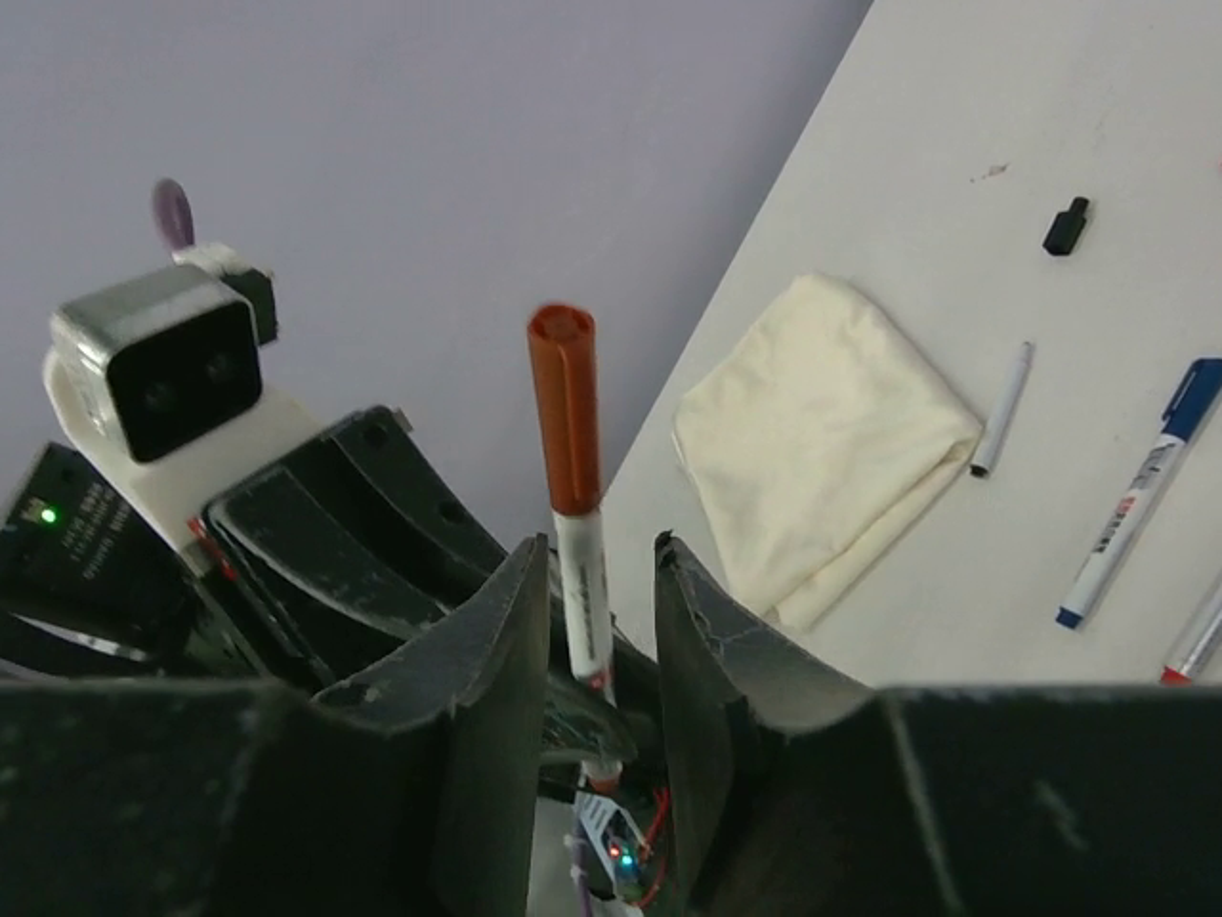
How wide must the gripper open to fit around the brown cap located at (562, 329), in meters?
0.01 m
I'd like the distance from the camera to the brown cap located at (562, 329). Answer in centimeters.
13 cm
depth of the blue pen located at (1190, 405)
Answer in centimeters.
33 cm
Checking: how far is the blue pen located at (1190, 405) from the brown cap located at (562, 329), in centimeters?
34 cm
